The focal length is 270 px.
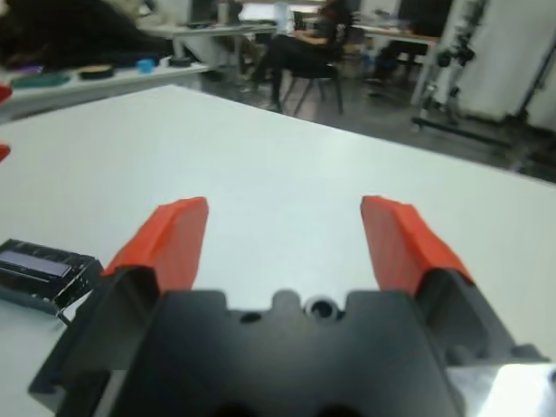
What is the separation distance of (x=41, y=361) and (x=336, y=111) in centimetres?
305.5

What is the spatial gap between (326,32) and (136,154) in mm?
2735

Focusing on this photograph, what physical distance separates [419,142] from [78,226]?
2.521m

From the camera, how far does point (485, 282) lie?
0.871 feet

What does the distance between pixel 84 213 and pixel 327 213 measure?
31.5 cm

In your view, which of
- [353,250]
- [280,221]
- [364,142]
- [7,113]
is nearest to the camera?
[353,250]

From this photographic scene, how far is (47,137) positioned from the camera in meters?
0.546

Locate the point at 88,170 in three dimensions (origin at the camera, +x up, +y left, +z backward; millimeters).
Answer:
(60, 304, -441)

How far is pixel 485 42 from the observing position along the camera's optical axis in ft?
7.998

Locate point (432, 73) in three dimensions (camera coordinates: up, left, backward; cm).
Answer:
(131.8, -151.7, -270.4)

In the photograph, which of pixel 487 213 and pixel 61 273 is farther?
pixel 487 213

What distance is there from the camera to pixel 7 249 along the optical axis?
25.8 centimetres

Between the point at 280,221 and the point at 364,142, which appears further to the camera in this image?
the point at 364,142

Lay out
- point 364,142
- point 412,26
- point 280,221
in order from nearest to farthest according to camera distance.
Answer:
point 280,221
point 364,142
point 412,26

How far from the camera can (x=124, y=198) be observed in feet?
1.240

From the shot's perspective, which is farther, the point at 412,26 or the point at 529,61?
the point at 412,26

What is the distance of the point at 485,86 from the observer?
2.565 meters

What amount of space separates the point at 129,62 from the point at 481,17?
8.879 ft

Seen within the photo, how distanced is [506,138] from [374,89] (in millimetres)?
1793

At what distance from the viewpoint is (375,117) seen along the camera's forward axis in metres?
2.816

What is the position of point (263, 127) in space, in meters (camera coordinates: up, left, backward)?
(0.178, 0.032, -0.613)

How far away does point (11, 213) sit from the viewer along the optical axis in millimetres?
346

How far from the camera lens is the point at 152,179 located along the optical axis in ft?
1.380
